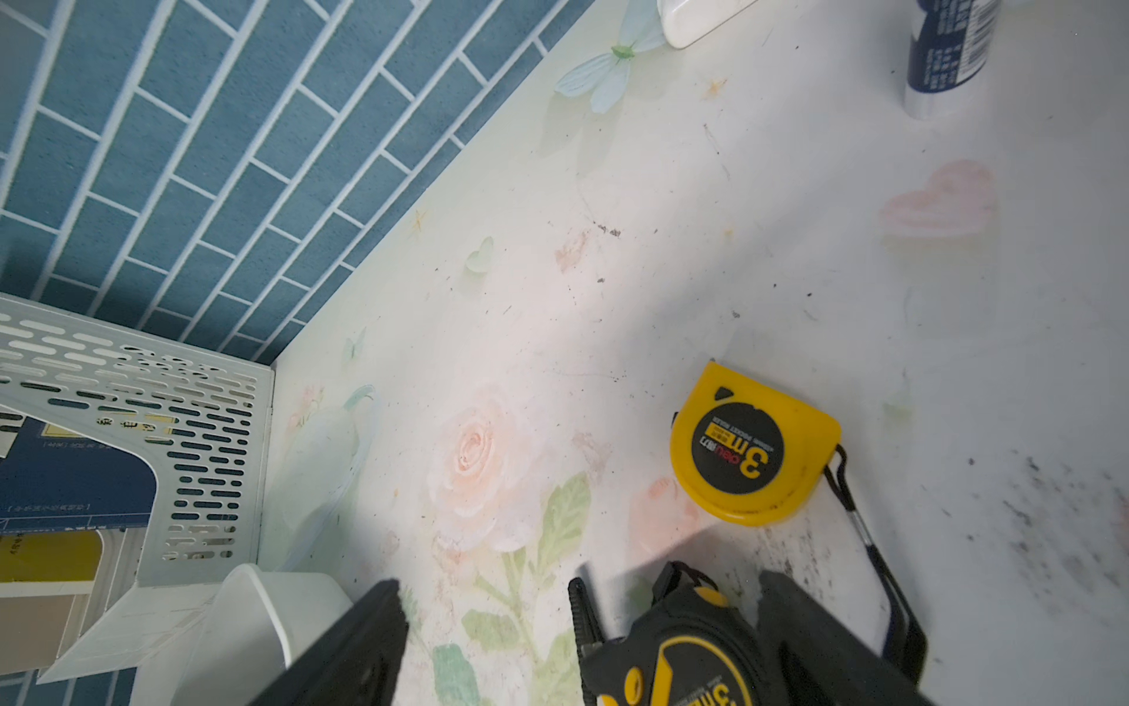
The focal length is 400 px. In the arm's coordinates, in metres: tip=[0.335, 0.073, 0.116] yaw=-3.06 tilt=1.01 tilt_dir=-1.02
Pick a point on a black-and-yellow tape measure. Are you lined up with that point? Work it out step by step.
Black-and-yellow tape measure: at (677, 659)
Spot straight below the gripper: (704, 572)
Gap right in the image ≈ -0.006 m
Gap up in the image ≈ -0.027 m
Image right, in the arm's axes = (cos(yaw), sin(yaw)) = (cos(-3.06), sin(-3.06)) = (-0.997, -0.082)
Image up, in the arm's axes = (-sin(yaw), cos(yaw)) = (0.082, -0.997)
Move = gap right × image right + gap up × image up = -0.006 × (-0.997, -0.082) + (-0.027) × (0.082, -0.997) = (0.004, 0.027) m
Target = tip + move = (0.335, 0.073) + (0.004, 0.027) = (0.339, 0.100) m
Length of the move = √(0.004² + 0.027²) = 0.027 m
Lined up (within 0.02 m)? 0.027 ≥ 0.02, so no
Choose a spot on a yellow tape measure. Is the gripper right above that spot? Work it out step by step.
Yellow tape measure: at (748, 446)
Spot straight below the gripper: (704, 572)
Gap right in the image ≈ 0.027 m
Gap up in the image ≈ 0.044 m
Image right, in the arm's axes = (cos(yaw), sin(yaw)) = (cos(-3.06), sin(-3.06)) = (-0.997, -0.082)
Image up, in the arm's axes = (-sin(yaw), cos(yaw)) = (0.082, -0.997)
Move = gap right × image right + gap up × image up = 0.027 × (-0.997, -0.082) + 0.044 × (0.082, -0.997) = (-0.023, -0.046) m
Target = tip + move = (0.335, 0.073) + (-0.023, -0.046) = (0.312, 0.027) m
Length of the move = √((-0.023)² + (-0.046)²) = 0.051 m
Lined up (within 0.02 m)? 0.051 ≥ 0.02, so no
